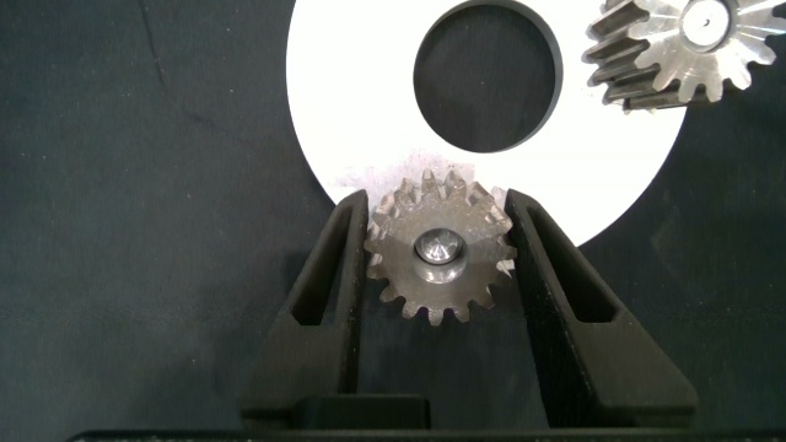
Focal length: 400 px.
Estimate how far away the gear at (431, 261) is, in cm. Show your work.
Real size ≈ 4.0 cm
Edges: (403, 310), (477, 184)
Apparent size = √((477 − 403)² + (310 − 184)²) = 146 px
Depth = focal length × real size / apparent size = 400 × 4.0 / 146 = 11.0 cm
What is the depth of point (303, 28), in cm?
12.9
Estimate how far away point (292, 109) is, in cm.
13.4
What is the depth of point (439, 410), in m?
0.168
